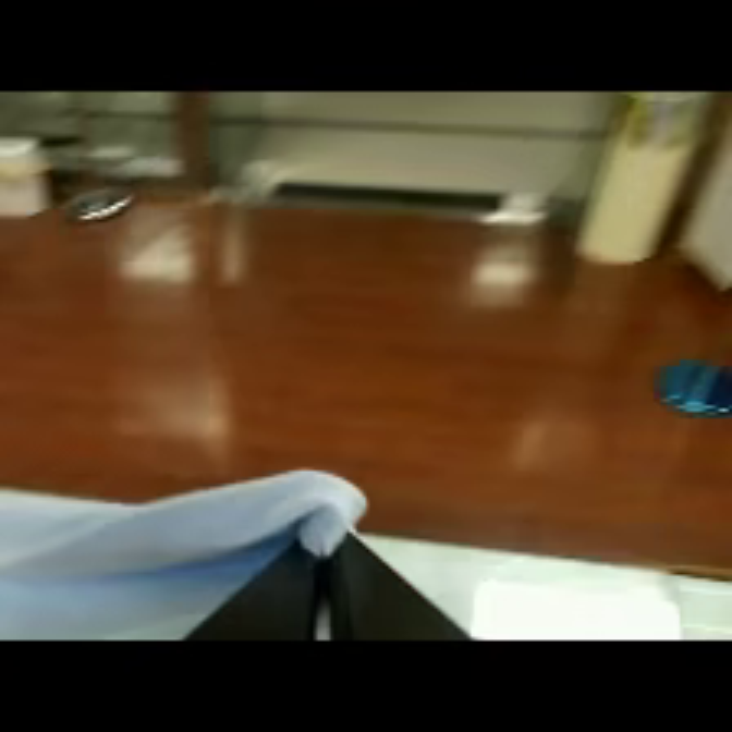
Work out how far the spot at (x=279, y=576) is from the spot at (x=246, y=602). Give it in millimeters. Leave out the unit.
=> 16
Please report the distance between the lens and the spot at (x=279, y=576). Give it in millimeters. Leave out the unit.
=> 161
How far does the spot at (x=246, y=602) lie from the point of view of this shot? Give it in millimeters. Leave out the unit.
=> 147
